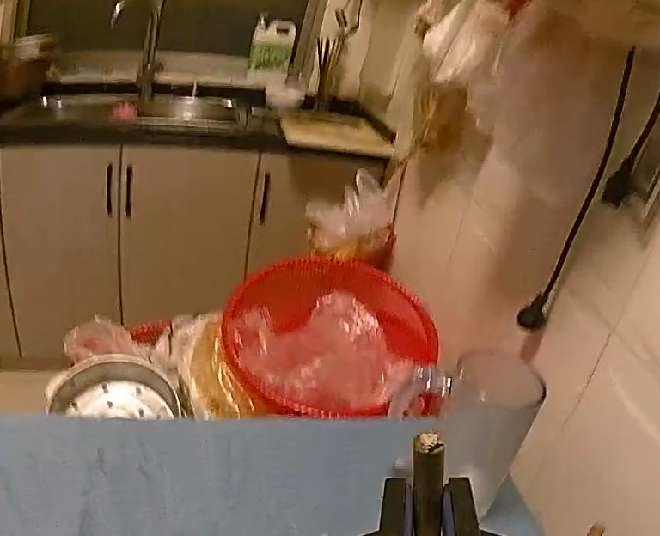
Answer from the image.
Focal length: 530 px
| camera depth of the spot at pixel (509, 138) | 0.6 m |
| camera depth of the spot at pixel (93, 513) | 0.4 m |
| camera depth of the spot at pixel (61, 3) | 1.6 m |
| camera depth of the spot at pixel (311, 27) | 1.7 m |
| camera depth of the spot at pixel (163, 197) | 1.3 m |
| camera depth of the spot at pixel (455, 189) | 1.0 m |
| depth at the spot at pixel (402, 63) | 1.4 m |
| estimated 3D distance, the spot at pixel (402, 63) to the spot at pixel (163, 197) | 0.7 m |
